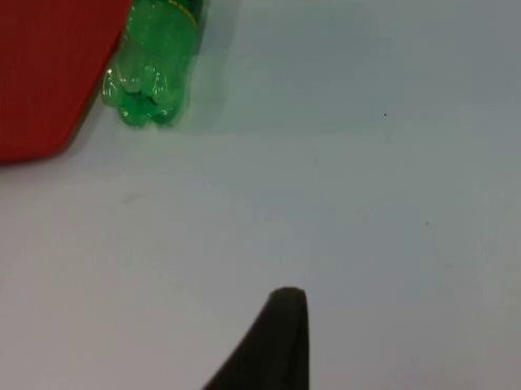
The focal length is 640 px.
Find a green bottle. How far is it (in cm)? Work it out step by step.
Location: (148, 69)
Edges: (127, 19), (198, 36)
Size in pixels = sqrt((198 - 127)**2 + (36 - 19)**2) = 73 px
Real size ~ 6.2 cm
Distance from the camera = focal length * real size / size in pixels = 640 * 6.2 / 73 = 54.4 cm
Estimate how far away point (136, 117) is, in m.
0.52
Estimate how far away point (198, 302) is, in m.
0.43
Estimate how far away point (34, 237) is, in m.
0.47
